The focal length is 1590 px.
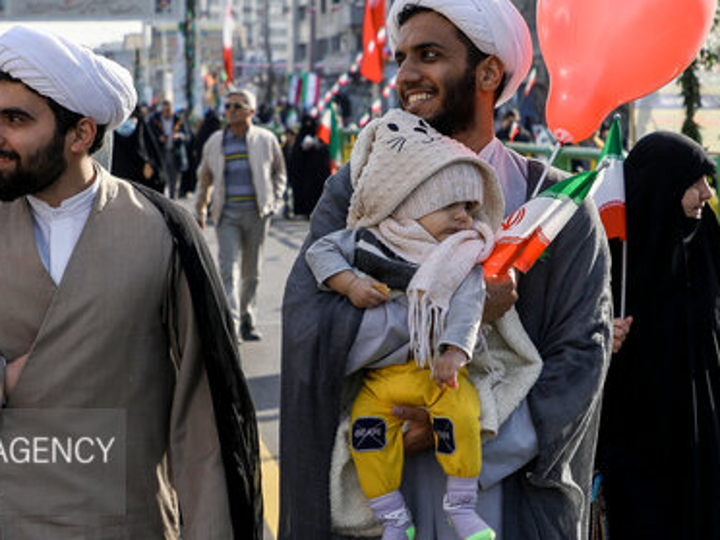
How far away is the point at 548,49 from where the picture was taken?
4.08 m

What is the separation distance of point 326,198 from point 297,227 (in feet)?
65.7

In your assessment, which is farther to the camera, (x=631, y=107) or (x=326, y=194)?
(x=631, y=107)

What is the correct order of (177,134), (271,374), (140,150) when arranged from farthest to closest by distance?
(177,134) > (140,150) > (271,374)

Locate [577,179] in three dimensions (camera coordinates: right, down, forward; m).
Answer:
(0.44, -0.18, 3.21)

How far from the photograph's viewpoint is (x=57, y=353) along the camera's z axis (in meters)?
3.10

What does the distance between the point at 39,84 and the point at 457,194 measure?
2.84 ft

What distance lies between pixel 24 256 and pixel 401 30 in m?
0.90

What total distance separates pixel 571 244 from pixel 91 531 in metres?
1.10

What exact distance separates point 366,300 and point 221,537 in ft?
1.94

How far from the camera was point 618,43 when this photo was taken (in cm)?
394

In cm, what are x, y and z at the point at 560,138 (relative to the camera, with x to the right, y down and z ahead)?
(49, -32, 389)

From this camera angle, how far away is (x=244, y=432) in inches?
128

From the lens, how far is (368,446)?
300cm

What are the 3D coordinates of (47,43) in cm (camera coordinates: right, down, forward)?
(-63, -46, 317)

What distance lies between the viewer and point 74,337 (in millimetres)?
3104

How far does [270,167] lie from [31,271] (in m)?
8.77

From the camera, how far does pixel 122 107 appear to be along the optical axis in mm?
3328

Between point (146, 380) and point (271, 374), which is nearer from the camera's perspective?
point (146, 380)

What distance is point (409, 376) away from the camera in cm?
299

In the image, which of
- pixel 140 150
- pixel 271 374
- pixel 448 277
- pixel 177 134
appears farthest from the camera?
pixel 177 134

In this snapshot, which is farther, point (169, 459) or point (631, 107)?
point (631, 107)

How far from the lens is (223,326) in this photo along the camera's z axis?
322cm
